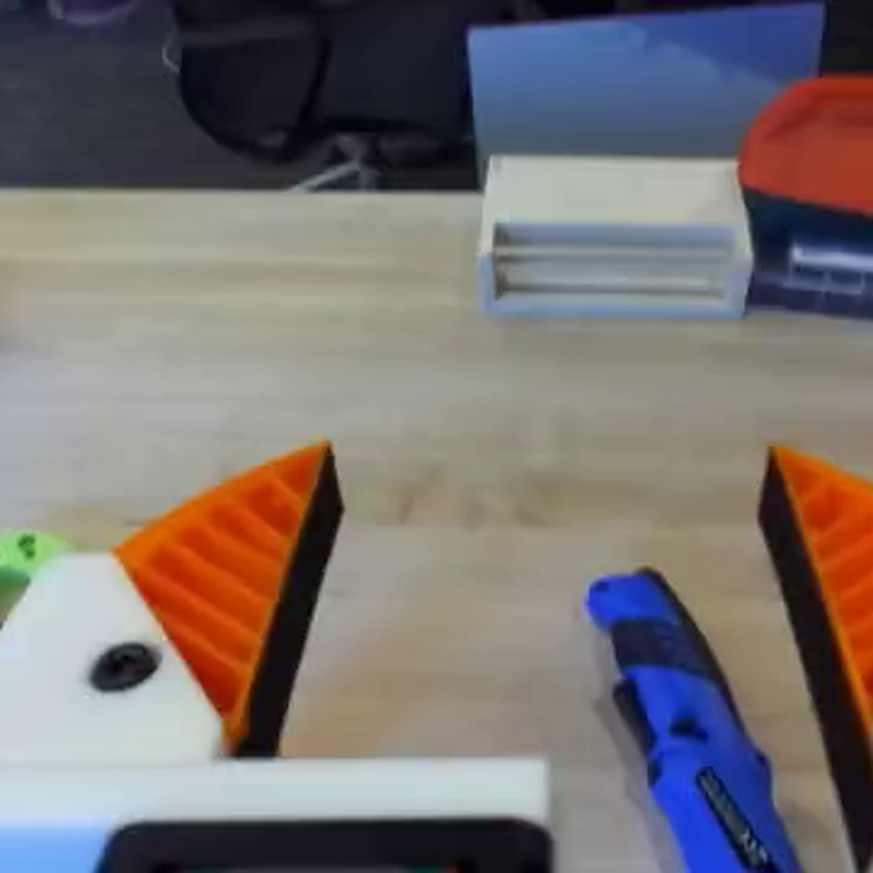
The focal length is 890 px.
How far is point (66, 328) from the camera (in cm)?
62.2
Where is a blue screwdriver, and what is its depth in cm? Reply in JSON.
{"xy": [689, 738], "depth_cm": 40.1}
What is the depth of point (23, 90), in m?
2.504
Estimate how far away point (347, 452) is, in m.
0.552
